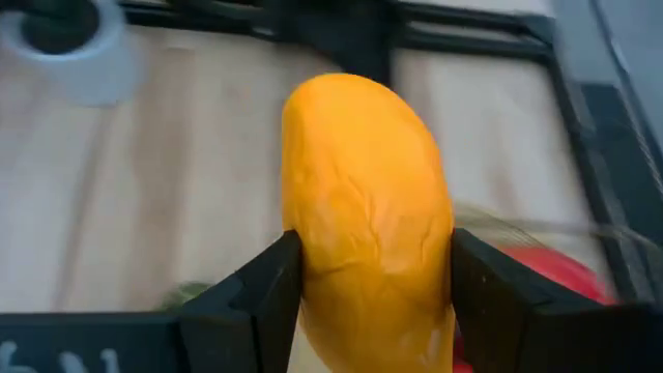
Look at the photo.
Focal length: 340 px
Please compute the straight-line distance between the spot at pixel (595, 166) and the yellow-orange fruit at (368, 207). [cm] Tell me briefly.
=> Looks like 49.9 centimetres.
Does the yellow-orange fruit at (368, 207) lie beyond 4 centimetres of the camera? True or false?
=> true
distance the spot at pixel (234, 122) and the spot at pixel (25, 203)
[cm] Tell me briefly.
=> Around 22.2 centimetres.
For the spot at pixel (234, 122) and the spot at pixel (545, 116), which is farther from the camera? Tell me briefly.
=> The spot at pixel (545, 116), it's more distant.
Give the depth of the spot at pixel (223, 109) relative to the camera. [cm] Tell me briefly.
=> Estimated at 40.9 centimetres.
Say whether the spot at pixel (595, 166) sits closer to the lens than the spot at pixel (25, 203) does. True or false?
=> false
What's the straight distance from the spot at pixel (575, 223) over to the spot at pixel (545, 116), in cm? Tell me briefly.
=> Around 16.3 centimetres, point to point.
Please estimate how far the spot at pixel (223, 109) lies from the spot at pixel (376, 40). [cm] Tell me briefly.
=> I'd say 22.4 centimetres.
